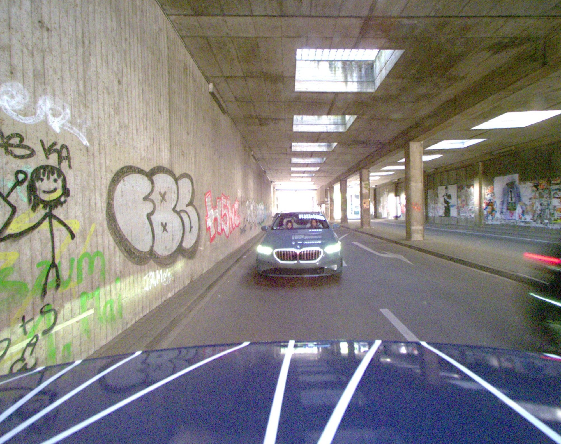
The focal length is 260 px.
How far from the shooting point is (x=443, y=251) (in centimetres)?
826

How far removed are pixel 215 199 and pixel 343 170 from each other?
633 inches

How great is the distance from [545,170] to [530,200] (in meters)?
1.74

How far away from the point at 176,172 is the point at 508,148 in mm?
18425

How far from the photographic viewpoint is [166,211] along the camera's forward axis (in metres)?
4.52

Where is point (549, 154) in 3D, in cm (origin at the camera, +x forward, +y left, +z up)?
(1230, -1378, 344)

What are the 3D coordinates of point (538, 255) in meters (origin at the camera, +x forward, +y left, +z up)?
(2.26, -2.39, -0.31)

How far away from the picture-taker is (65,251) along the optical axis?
2.55m

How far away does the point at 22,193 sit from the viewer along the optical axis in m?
2.14

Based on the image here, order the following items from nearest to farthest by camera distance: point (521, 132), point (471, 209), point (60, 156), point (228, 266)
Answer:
point (60, 156) → point (228, 266) → point (521, 132) → point (471, 209)

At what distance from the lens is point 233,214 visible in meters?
9.78

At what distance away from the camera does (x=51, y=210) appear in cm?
237

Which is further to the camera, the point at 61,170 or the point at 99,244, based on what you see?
the point at 99,244

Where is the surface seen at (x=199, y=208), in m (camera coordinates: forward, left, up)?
(6.16, 1.91, 0.32)

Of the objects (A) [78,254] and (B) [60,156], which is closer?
(B) [60,156]

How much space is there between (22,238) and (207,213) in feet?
15.1

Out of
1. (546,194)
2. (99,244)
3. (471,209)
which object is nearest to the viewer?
(99,244)

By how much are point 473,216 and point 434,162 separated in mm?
4767

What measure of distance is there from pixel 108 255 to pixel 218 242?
464 centimetres

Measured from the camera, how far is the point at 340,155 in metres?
15.2

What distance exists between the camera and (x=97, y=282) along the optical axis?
2.94 m

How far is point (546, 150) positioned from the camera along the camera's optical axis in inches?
491
